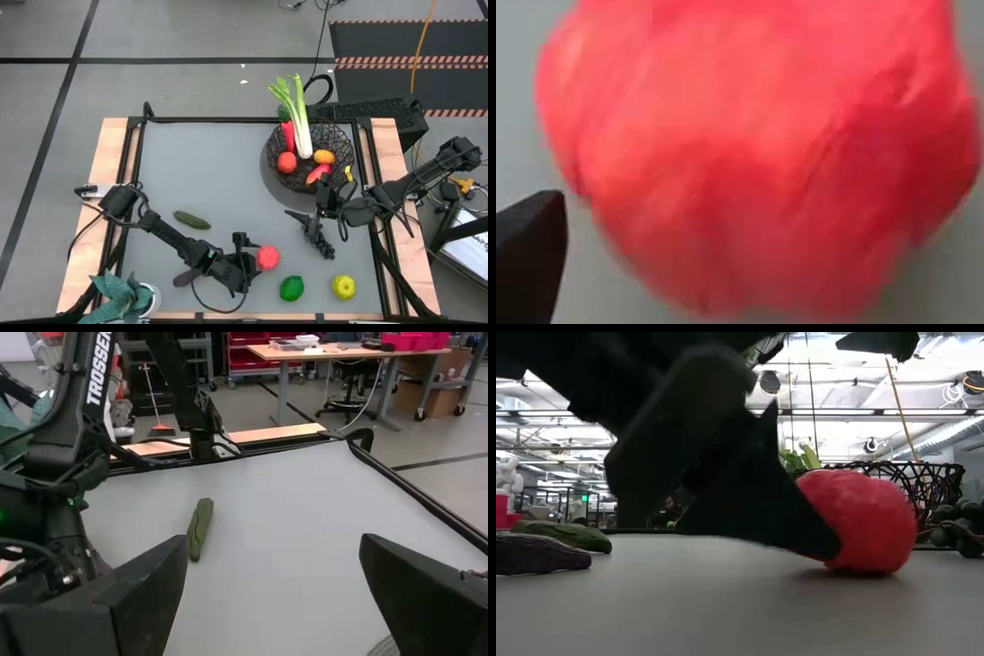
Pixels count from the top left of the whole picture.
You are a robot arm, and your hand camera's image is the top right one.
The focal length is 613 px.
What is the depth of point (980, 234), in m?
0.123
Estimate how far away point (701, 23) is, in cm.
8.9
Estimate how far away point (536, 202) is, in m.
0.099
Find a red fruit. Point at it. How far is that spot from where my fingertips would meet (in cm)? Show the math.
Where the fingertips would meet: pixel (774, 223), depth ≈ 11.0 cm
Red fruit: pixel (761, 111), depth ≈ 8.0 cm
Forward = object depth − fingertip depth = 8.0 − 11.0 = -3.0 cm
Right of the fingertips ≈ -0.4 cm
Down from the fingertips ≈ -2.0 cm
Total distance = √(forward² + right² + down²) = √((-3.0)² + (-0.4)² + (-2.0)²) = 3.6 cm
